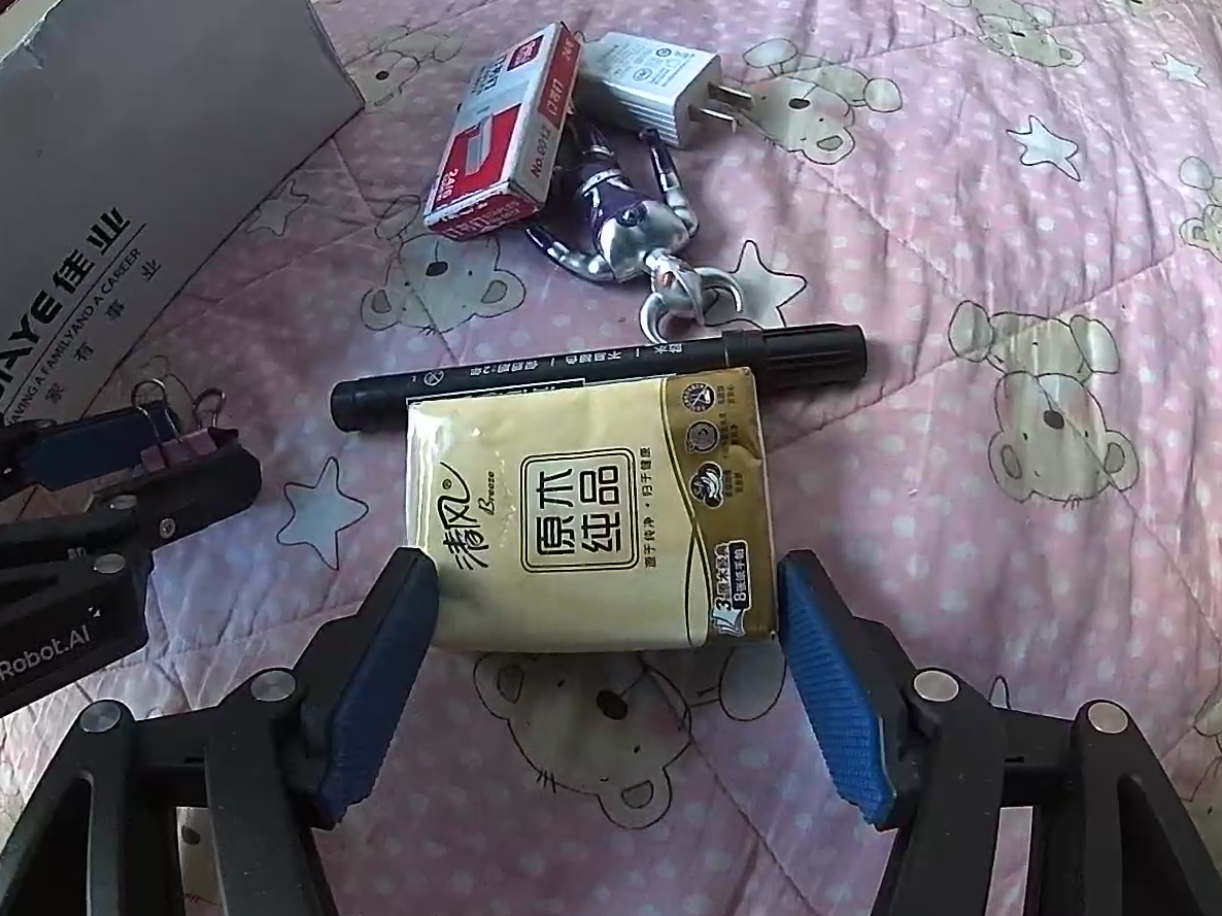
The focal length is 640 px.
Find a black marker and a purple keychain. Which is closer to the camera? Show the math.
Black marker: at (818, 353), depth ≈ 13.9 cm
Purple keychain: at (635, 233), depth ≈ 16.1 cm
Depths: 13.9 < 16.1
Closer to the camera: black marker
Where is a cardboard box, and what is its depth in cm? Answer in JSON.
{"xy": [509, 122], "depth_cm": 16.6}
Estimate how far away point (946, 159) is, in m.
0.169
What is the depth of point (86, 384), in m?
0.185
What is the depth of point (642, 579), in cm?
11.1
